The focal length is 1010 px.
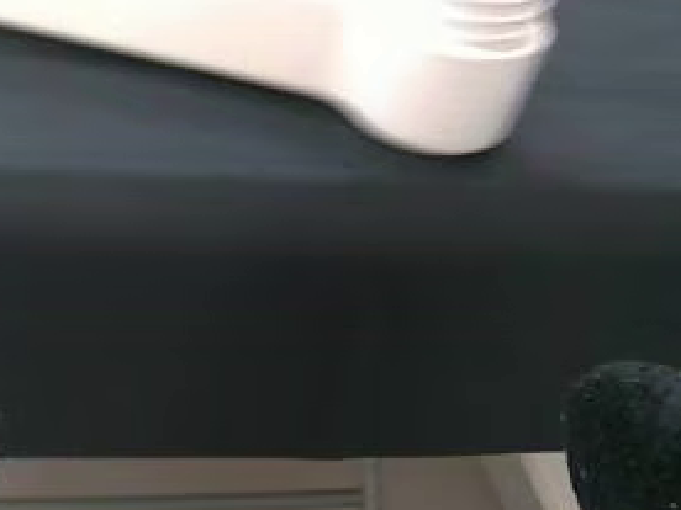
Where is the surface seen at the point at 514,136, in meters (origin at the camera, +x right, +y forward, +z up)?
(0.049, 0.300, 0.033)

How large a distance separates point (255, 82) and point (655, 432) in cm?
22.2

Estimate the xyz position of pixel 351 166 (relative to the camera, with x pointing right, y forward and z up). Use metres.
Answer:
(0.002, 0.274, 0.023)

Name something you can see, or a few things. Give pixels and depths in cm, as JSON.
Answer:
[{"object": "threaded corner socket", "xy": [470, 57], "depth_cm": 26.5}]

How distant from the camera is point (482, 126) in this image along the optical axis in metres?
0.282

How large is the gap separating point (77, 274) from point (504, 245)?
117mm

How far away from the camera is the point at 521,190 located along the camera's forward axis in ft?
0.930

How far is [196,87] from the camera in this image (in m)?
0.294

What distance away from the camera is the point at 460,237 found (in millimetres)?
283

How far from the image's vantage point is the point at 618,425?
9.6 centimetres

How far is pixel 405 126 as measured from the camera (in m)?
0.281

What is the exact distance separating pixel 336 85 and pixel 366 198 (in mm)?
38

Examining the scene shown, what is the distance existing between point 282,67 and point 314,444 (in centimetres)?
11.7

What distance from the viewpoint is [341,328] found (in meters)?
0.289

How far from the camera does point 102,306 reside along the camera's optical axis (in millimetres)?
268
